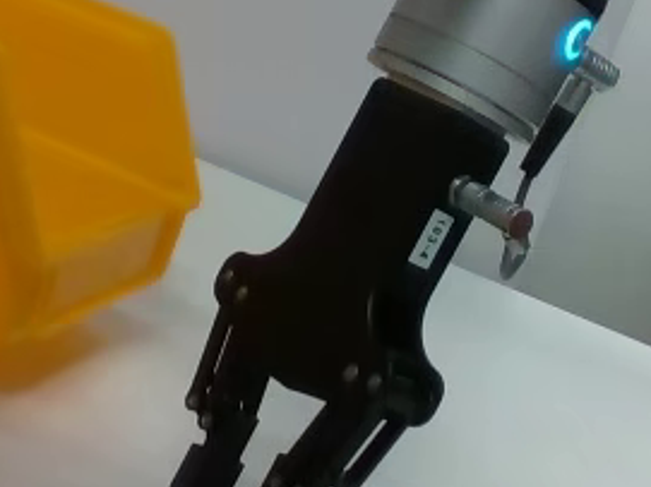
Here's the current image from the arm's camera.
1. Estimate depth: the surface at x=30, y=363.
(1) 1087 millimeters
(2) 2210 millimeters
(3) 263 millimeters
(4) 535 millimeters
(4) 535 millimeters
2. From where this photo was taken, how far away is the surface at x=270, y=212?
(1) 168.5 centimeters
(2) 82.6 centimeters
(2) 82.6 centimeters
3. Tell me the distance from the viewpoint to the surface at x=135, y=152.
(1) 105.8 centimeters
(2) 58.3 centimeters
(2) 58.3 centimeters
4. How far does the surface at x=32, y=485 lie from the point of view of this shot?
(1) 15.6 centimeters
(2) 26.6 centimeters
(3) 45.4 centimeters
(3) 45.4 centimeters
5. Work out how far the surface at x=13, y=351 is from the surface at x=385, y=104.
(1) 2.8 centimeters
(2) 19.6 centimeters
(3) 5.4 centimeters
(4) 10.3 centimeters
(2) 19.6 centimeters
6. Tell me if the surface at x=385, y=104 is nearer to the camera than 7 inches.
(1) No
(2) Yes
(1) No
